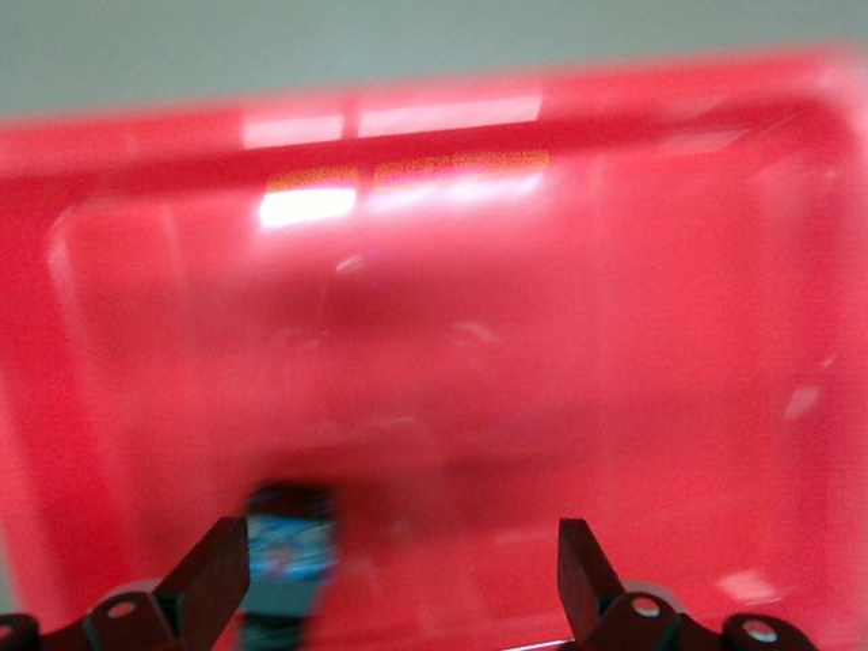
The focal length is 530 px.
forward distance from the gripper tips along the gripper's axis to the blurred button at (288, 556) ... 2.8 cm.
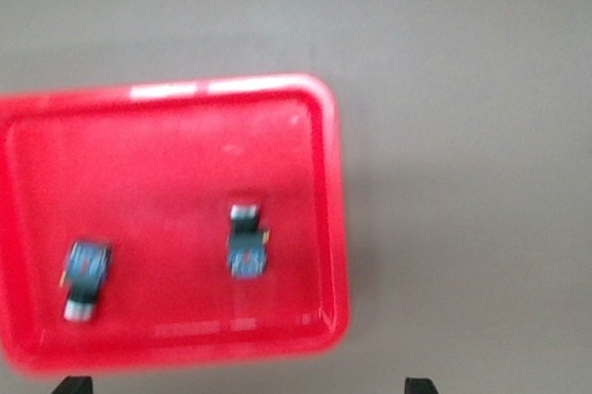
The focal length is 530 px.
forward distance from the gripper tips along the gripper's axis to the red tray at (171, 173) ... 34.6 cm.
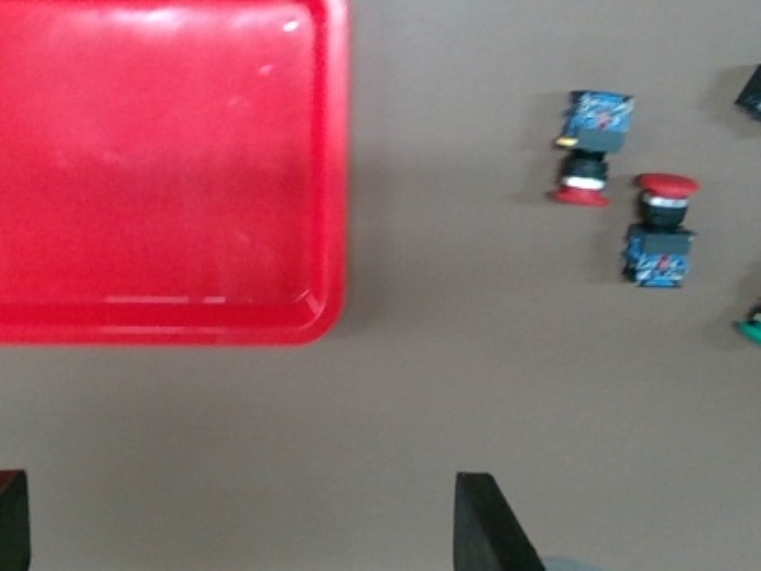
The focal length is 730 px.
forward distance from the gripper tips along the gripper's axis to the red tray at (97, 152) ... 36.1 cm.
